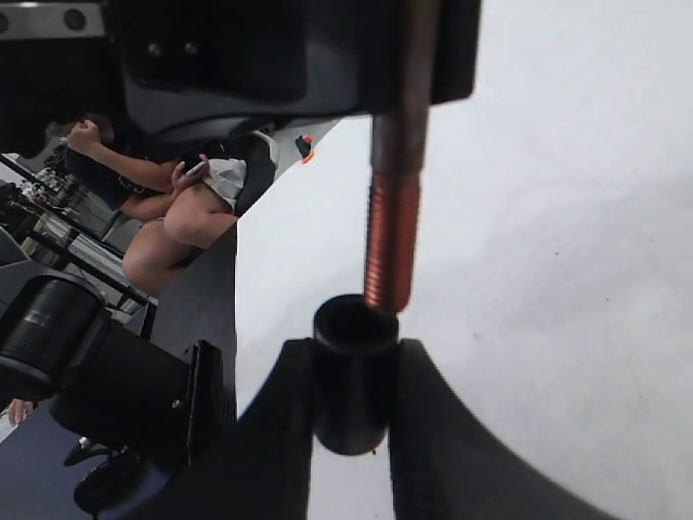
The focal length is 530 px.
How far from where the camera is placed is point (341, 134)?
24.73 inches

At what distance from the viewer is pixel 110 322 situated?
475 millimetres

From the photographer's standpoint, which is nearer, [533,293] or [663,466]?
[663,466]

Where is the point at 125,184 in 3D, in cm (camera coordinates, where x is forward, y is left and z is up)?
(191.4, 79.8, 18.8)

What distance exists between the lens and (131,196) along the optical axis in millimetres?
1945

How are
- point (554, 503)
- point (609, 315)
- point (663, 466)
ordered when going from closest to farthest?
point (554, 503) < point (663, 466) < point (609, 315)

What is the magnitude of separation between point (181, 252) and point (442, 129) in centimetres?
149.5

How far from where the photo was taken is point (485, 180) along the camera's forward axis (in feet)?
1.252

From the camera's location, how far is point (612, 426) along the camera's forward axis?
0.222 meters

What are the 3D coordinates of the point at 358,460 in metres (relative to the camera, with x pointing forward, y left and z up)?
(0.307, -0.007, -0.129)

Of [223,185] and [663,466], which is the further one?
[223,185]

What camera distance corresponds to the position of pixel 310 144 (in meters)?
0.679

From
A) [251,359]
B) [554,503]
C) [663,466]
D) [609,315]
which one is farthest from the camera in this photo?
[251,359]

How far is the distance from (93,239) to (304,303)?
2.456m

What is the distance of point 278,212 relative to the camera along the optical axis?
0.619 metres

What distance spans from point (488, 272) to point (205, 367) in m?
0.299

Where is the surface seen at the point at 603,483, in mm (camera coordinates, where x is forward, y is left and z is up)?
(211, -102, -98)

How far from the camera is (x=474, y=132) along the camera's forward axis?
0.430 metres

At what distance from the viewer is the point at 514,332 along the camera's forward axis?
28.5 cm

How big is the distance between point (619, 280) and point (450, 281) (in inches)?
4.19

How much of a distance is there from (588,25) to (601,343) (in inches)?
10.77

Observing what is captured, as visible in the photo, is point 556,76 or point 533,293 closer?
point 533,293

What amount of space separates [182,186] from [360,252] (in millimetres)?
1425
